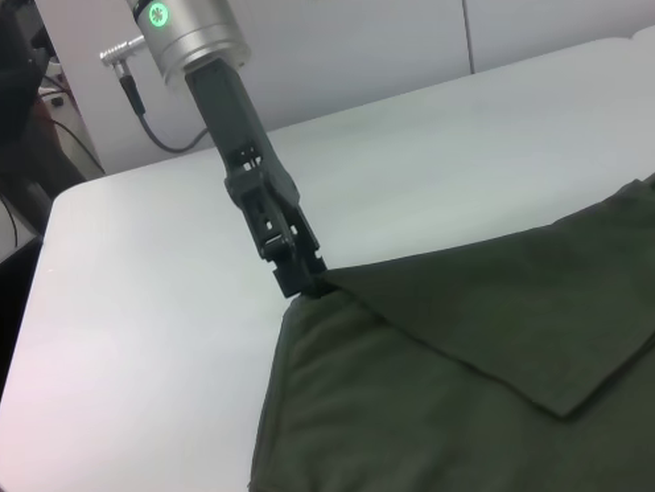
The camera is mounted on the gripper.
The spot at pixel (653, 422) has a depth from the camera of 37.1 cm.
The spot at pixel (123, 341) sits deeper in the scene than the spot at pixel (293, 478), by 15.2 cm.
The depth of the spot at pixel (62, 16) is 76.8 cm.
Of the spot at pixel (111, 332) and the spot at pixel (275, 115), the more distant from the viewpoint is the spot at pixel (275, 115).
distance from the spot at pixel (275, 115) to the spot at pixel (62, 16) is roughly 21.9 cm
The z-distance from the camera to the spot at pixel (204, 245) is 63.6 cm.
